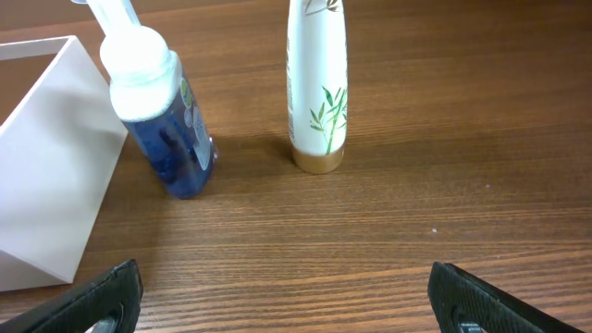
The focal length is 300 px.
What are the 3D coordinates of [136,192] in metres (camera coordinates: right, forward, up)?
(-0.144, 0.274, -0.025)

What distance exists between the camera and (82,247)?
24.0 cm

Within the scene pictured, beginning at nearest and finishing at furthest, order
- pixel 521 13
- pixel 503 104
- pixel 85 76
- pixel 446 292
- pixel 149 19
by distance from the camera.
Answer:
1. pixel 446 292
2. pixel 85 76
3. pixel 503 104
4. pixel 521 13
5. pixel 149 19

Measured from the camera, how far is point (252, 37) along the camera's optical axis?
44.8 centimetres

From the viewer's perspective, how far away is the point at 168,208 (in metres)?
0.260

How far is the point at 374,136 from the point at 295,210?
0.368 feet

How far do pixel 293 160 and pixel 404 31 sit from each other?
11.07 inches

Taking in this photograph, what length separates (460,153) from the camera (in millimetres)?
274

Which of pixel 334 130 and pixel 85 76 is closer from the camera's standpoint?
pixel 334 130

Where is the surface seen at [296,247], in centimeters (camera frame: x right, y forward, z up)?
(0.2, 22.7, -6.2)

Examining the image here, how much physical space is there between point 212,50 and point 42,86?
249 millimetres

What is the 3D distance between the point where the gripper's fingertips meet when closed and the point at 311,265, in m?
0.129

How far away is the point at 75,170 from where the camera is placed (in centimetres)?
24.3

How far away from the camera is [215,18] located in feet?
1.642

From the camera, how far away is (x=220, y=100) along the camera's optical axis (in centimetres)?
35.4

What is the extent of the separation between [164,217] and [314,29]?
0.191m

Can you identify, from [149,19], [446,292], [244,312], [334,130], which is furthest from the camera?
[149,19]

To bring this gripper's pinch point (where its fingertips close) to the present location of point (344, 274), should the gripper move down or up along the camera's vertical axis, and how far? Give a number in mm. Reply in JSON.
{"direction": "down", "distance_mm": 42}

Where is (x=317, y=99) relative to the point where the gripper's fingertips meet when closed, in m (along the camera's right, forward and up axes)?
(0.017, 0.114, 0.081)

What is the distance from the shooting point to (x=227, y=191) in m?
0.267

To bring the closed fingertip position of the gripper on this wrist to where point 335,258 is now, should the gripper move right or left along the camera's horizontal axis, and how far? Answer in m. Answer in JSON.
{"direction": "right", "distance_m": 0.031}

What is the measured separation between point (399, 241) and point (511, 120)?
18.6cm

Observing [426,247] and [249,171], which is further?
[249,171]

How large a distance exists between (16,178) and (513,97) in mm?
439

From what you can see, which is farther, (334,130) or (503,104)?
(503,104)

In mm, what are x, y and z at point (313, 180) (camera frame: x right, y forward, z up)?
(18, 267, -14)

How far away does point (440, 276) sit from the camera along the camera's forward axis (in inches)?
3.54
